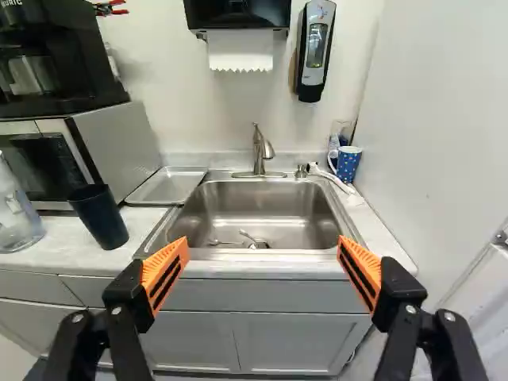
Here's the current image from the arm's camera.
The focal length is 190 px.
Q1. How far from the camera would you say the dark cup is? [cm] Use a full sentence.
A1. Measured from the camera, the dark cup is 43.6 cm away.

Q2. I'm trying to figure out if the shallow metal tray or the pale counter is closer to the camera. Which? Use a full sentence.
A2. Of the shallow metal tray and the pale counter, the one in front from the camera's view is the pale counter.

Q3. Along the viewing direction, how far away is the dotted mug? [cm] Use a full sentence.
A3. Measured from the camera, the dotted mug is 71.5 cm away.

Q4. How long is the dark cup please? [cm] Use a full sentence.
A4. Based on the photo, the length of the dark cup is estimated at 17.5 cm.

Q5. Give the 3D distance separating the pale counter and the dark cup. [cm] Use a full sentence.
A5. The distance from the pale counter to the dark cup is 74.1 cm.

